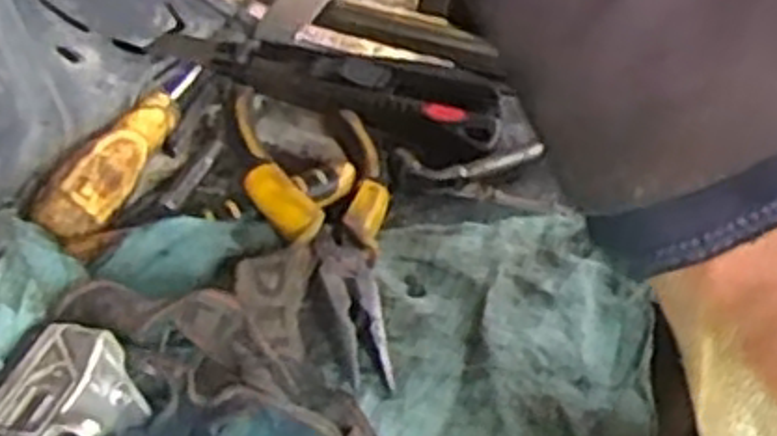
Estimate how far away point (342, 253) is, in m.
0.37
